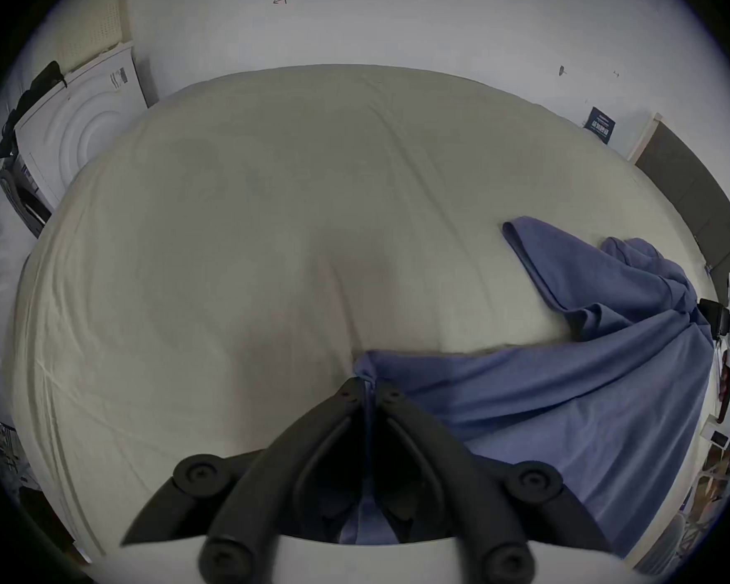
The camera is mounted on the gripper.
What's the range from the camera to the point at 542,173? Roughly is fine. About 22 cm.
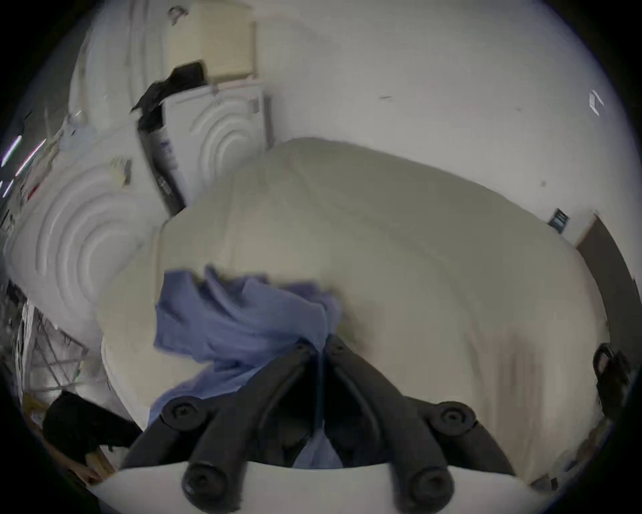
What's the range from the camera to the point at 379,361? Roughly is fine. About 24 cm.
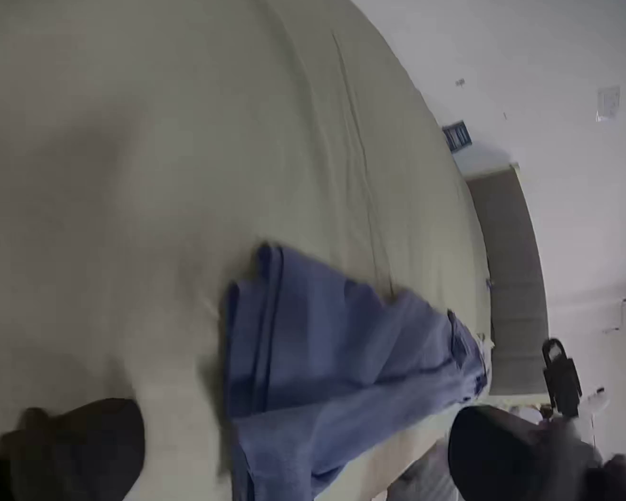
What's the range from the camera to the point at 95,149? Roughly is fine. About 9 cm.
